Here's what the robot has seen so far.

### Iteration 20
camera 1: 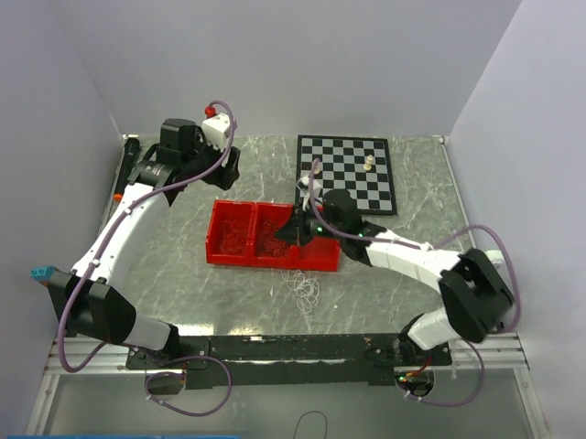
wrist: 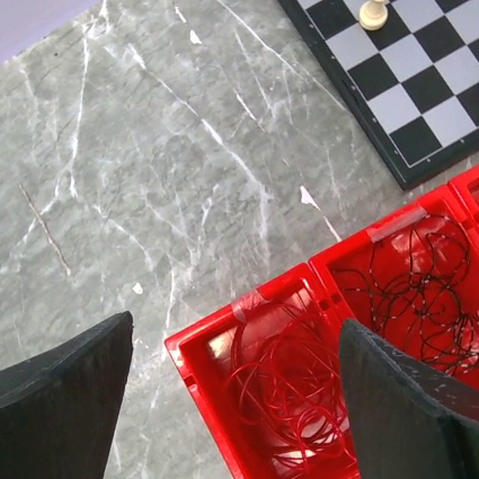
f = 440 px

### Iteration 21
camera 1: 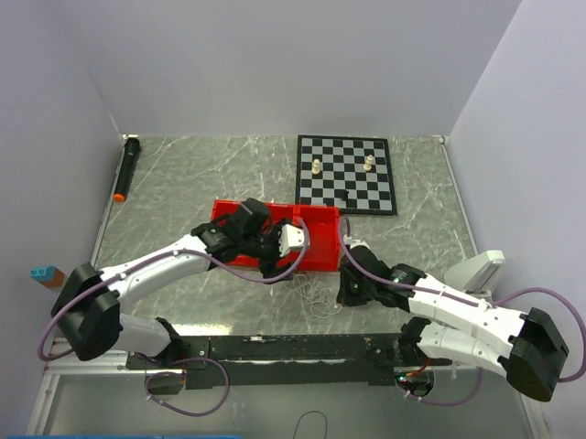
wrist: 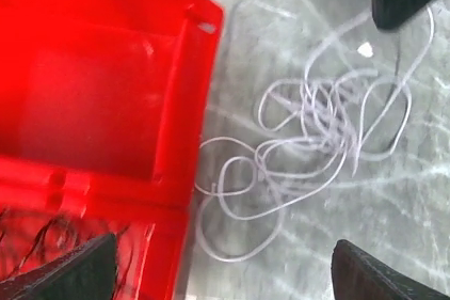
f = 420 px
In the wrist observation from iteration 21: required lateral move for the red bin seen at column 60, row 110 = Left
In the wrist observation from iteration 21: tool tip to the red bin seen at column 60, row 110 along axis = 5.3 in
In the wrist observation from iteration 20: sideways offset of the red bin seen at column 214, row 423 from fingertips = 0.8 in to the left
